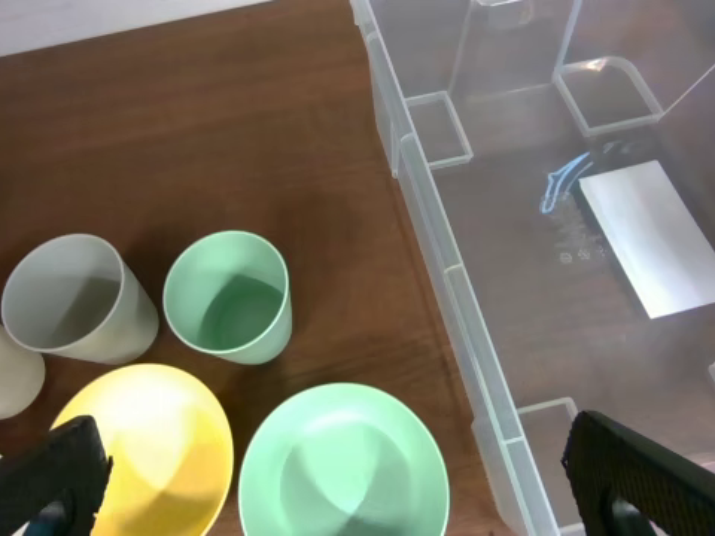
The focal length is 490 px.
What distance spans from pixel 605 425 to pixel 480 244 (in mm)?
307

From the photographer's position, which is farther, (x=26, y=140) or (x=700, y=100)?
(x=26, y=140)

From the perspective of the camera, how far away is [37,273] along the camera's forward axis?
306 millimetres

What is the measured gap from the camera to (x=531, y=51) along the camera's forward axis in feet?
1.360

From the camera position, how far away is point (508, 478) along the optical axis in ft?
0.678

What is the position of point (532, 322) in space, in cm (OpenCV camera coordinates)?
(12.8, 4.0, 36.0)

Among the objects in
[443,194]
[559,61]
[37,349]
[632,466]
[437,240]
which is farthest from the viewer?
[559,61]

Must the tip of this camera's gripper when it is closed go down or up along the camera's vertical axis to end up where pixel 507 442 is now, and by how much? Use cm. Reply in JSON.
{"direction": "down", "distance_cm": 4.1}

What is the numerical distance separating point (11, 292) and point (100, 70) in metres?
0.291

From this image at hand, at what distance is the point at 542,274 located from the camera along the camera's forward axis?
374mm

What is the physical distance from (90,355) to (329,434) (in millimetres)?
164

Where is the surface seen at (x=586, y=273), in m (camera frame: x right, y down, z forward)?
(0.174, 0.004, 0.373)

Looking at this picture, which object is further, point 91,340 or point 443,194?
point 443,194

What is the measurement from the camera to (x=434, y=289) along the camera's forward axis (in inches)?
14.71

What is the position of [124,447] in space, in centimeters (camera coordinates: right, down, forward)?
(-16.1, 12.4, 32.5)

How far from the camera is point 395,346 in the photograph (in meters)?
0.356

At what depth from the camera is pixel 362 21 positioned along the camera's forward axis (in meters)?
0.304

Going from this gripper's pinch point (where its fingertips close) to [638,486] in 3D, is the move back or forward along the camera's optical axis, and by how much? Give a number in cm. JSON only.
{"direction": "back", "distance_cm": 2.0}

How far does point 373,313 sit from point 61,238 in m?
0.218

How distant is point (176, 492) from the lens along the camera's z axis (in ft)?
1.038

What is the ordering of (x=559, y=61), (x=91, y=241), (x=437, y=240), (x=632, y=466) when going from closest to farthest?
(x=632, y=466), (x=437, y=240), (x=91, y=241), (x=559, y=61)

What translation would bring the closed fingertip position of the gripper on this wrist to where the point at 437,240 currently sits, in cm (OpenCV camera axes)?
(4.4, -4.8, 15.1)

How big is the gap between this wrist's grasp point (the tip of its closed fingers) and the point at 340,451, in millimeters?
247

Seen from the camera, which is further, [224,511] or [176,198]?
[176,198]

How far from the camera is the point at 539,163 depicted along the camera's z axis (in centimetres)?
41.4

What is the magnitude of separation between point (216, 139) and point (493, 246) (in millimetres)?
262

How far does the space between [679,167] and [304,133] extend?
32.1cm
